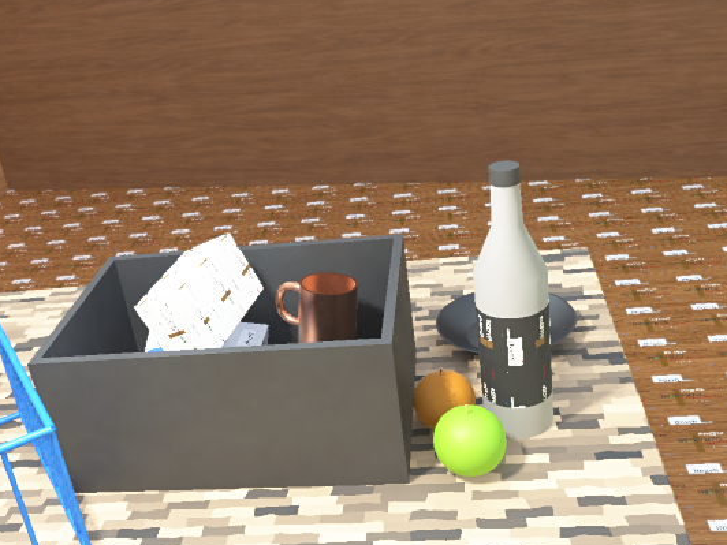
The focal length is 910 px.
What is the distance between the camera and the box at pixel column 201, row 297? Report lengths in centimetres.
97.9 cm.

What's the distance from my viewpoint to the surface at column 3, row 428? Report lengths in centimetres.
114.1 cm.

Taking 230 cm as the threshold, is the mug at pixel column 323, row 309 beyond it from the camera?
No.

